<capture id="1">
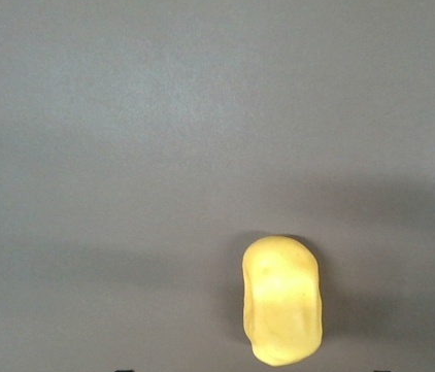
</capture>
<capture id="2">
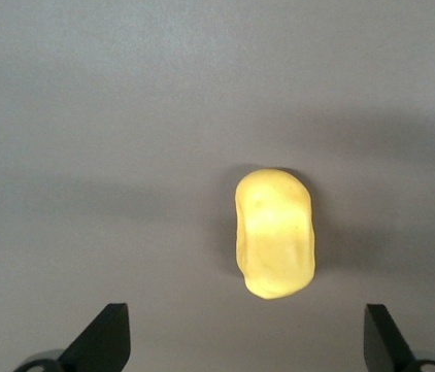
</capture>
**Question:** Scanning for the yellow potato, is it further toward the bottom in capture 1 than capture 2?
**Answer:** yes

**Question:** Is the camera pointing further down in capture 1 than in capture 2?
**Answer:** no

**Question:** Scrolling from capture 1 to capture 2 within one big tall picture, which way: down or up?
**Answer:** down

